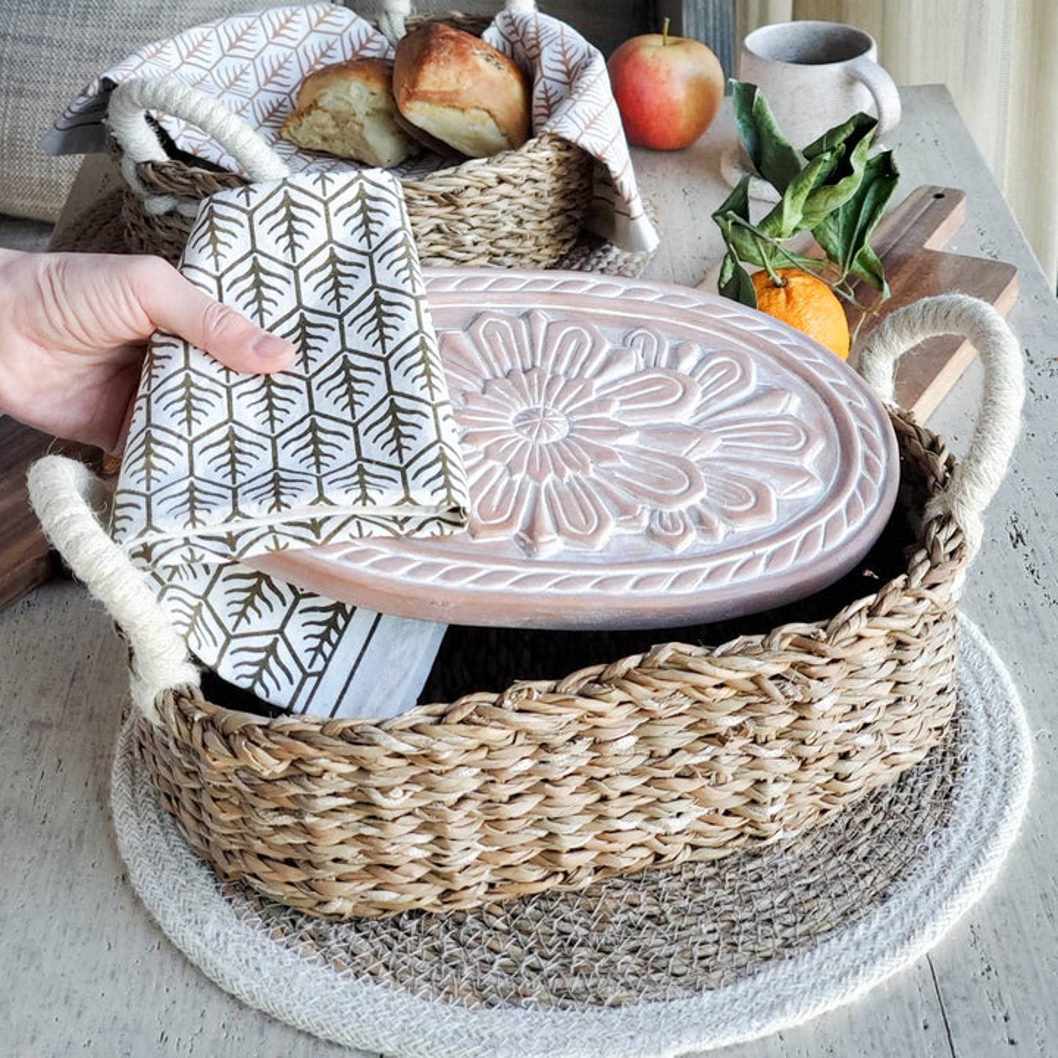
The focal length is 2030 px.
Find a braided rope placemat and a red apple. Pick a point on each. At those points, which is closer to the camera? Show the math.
Braided rope placemat: pixel (626, 927), depth: about 82.1 cm
Red apple: pixel (666, 88), depth: about 134.8 cm
Comparison: 82.1 < 134.8
Answer: braided rope placemat
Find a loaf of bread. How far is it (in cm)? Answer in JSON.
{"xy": [351, 113], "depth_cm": 119.6}
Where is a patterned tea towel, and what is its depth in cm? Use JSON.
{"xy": [297, 443], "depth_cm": 80.2}
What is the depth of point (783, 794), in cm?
82.3
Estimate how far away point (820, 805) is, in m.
0.84
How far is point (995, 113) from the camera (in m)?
1.83
